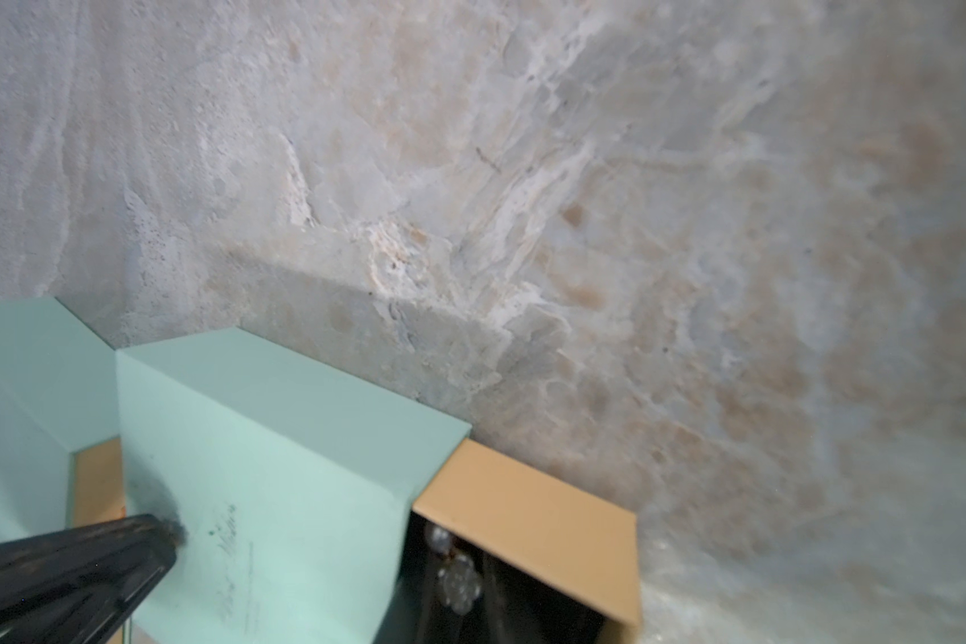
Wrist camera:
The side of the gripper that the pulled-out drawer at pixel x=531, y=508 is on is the right.
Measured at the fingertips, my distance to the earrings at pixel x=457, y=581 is 0.7cm.
